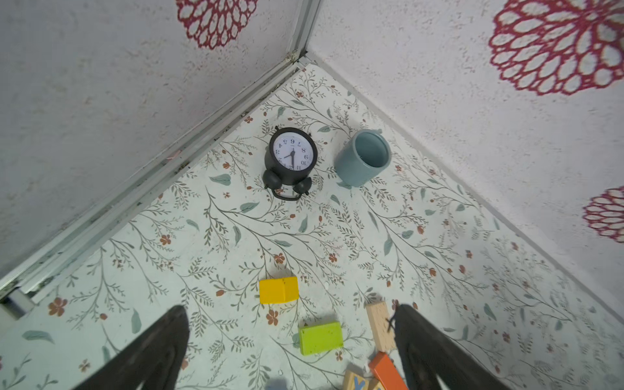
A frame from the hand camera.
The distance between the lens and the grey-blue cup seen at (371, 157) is 40.7 cm.
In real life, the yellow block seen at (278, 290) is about 5.5 cm long.
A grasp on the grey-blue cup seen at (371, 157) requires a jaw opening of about 7.1 cm.
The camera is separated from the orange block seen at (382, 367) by 31.1 cm.
